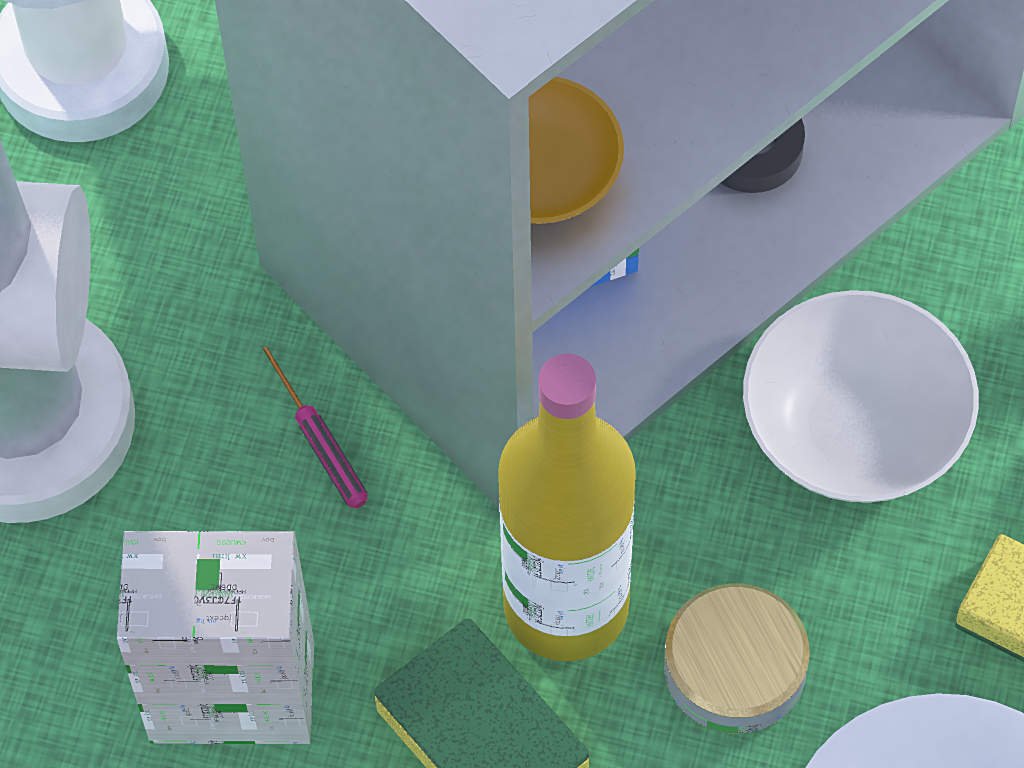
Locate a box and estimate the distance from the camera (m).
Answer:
[217, 636], 1.805 m

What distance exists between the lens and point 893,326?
6.700 feet

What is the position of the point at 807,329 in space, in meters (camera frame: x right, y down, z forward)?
(0.183, -0.034, 2.041)

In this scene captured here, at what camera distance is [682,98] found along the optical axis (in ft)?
6.066

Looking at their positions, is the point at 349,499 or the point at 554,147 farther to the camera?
the point at 349,499

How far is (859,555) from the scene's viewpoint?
6.569 ft

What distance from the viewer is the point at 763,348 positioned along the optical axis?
79.59 inches

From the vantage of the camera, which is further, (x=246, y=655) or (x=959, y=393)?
(x=959, y=393)

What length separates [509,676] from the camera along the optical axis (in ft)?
6.354

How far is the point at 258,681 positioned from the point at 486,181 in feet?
1.183

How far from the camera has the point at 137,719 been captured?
77.20 inches

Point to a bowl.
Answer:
[860, 396]

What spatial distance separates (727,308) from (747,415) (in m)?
0.096

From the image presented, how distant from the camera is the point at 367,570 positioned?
6.569 ft

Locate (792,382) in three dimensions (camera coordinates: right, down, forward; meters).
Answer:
(0.174, -0.001, 2.044)

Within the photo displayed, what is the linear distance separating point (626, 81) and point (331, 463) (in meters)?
0.325

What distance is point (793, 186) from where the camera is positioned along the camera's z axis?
210.4 centimetres

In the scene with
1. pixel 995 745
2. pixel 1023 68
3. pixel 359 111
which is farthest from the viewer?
pixel 1023 68

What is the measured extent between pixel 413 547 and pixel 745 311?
0.258 m
